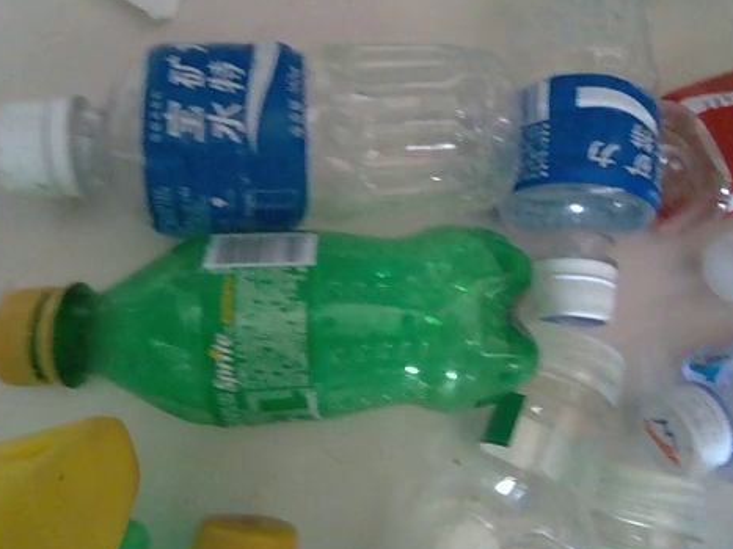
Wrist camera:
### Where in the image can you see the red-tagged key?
Not in view

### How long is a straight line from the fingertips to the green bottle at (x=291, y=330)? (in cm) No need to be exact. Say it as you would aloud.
Nine centimetres

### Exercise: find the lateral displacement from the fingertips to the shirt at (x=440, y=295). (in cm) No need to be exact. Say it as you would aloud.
Shirt not found

